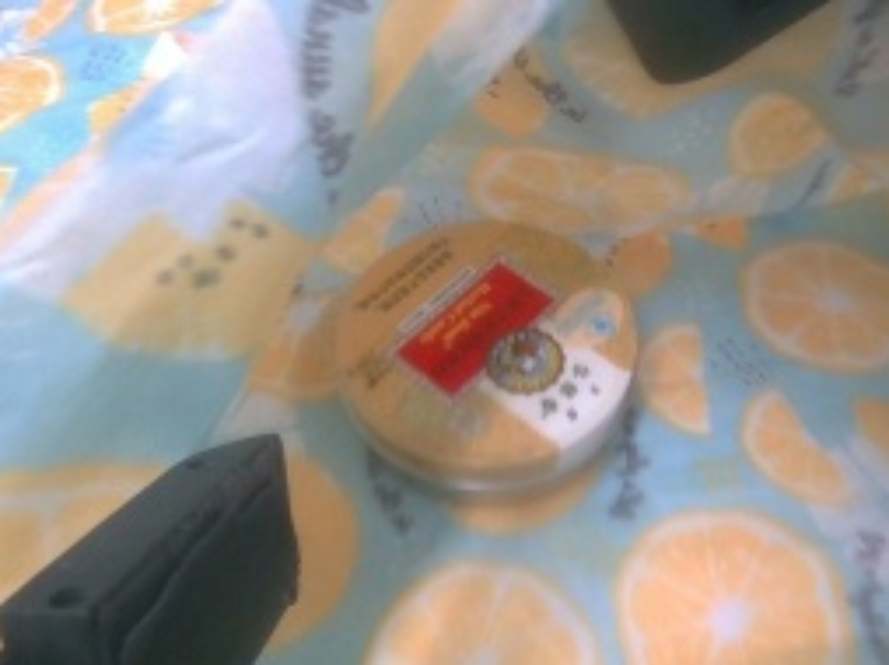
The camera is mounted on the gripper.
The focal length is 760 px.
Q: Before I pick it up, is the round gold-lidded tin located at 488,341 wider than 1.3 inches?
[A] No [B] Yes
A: B
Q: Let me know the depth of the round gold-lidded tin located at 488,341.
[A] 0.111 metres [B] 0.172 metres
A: B
